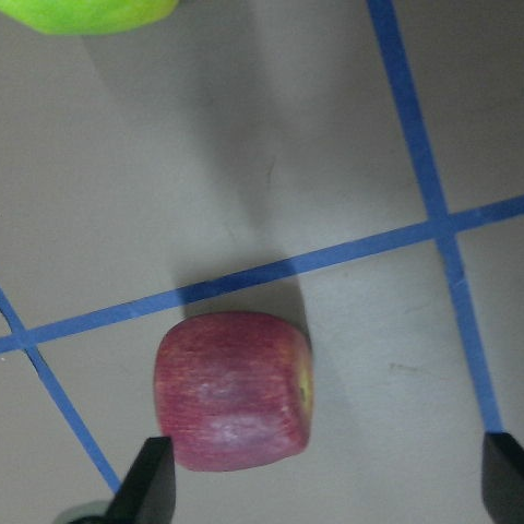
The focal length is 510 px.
How far ahead of the fingertips, in the direction they point, is the red apple (millimeters)? Roughly is fine. Tell me briefly.
Close to 54 mm.
In the photo, does the red apple appear to the left of the hand? Return a boolean.
True
